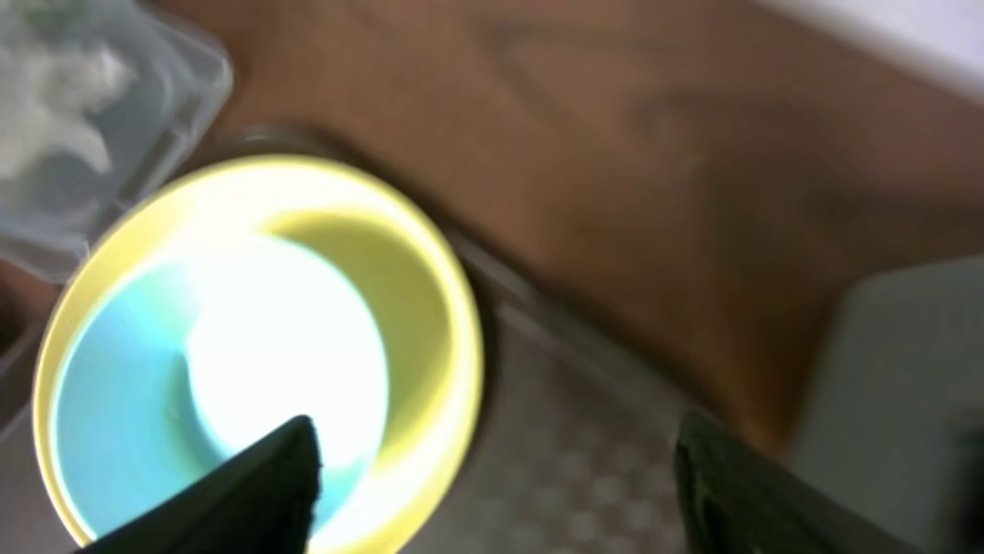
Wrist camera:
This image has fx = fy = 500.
1. Of the right or left border of the picture, which does the light-blue bowl @ 139,443 sit away from?
Right
2. Gust hitting the yellow plate @ 309,200 on its centre-facing side: would it move left or right in the photo?
Left
3. Where would you grab the light-blue bowl @ 139,443, its left or right side, to pull it in toward the middle of the image?
Right
